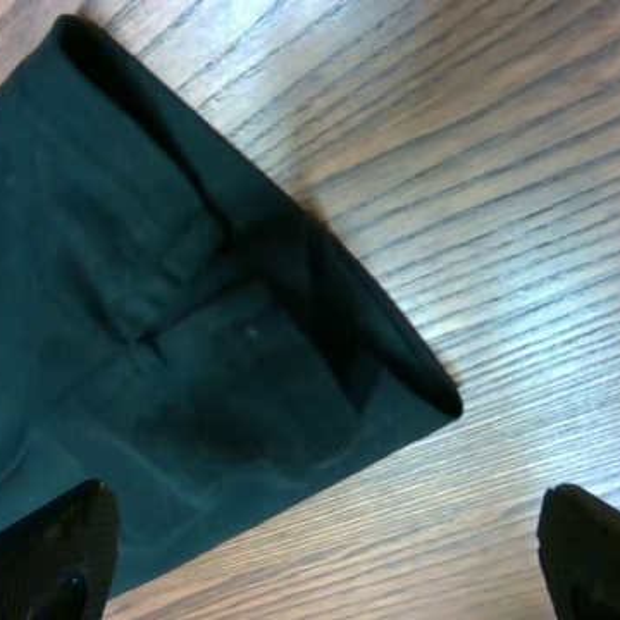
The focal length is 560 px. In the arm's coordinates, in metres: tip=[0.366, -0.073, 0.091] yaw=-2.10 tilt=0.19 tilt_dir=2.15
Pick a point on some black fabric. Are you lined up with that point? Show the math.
Black fabric: pixel (150, 343)
Where the gripper would land: (355, 242)
Offset right in the picture ≈ -0.058 m
Offset up in the picture ≈ -0.019 m
Picture right, in the arm's axes = (cos(yaw), sin(yaw)) = (cos(-2.10), sin(-2.10)) = (-0.505, -0.863)
Picture up, in the arm's axes = (-sin(yaw), cos(yaw)) = (0.863, -0.505)
Move = offset right · picture right + offset up · picture up = -0.058 · (-0.505, -0.863) + (-0.019) · (0.863, -0.505) = (0.013, 0.060) m
New position = tip + move = (0.366, -0.073) + (0.013, 0.060) = (0.379, -0.013) m
Length of the move = √(0.013² + 0.060²) = 0.061 m
Lined up (within 0.02 m)? 0.061 ≥ 0.02, so no
